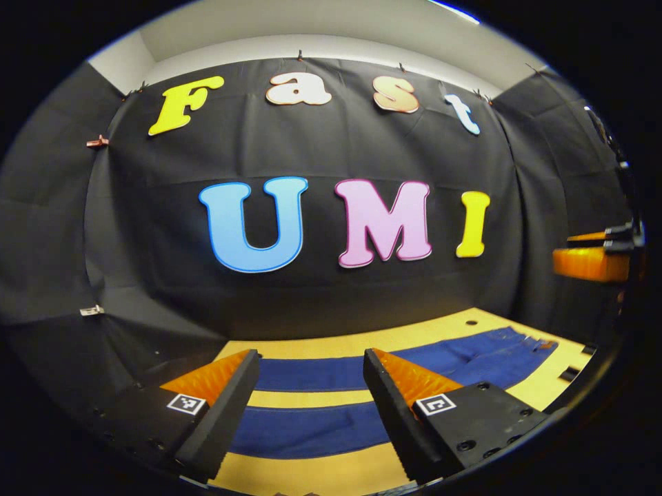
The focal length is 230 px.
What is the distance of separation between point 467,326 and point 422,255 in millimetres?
405

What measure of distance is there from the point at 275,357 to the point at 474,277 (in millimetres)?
853

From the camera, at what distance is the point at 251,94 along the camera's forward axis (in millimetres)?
570

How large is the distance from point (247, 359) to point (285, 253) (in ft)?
1.793

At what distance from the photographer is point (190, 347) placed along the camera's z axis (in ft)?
2.204

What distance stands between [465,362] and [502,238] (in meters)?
0.620

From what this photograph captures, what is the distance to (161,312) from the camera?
613 millimetres

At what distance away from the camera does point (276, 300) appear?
69.8 centimetres

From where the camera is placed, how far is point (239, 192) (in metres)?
0.614

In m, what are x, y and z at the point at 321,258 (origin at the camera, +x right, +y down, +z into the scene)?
(-0.030, 0.037, 0.677)

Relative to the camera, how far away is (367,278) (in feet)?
2.331

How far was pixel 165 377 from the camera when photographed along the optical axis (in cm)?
52.7

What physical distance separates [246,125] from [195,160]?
0.707ft

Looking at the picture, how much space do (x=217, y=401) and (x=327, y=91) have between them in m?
0.913

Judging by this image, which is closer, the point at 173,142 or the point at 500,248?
the point at 173,142

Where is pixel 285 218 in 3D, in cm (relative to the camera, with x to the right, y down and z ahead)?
(-13.6, -10.0, 64.2)

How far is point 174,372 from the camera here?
57.3cm

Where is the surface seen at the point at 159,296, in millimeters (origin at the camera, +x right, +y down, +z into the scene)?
(-626, 202, 613)

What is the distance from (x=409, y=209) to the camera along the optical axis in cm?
69.2
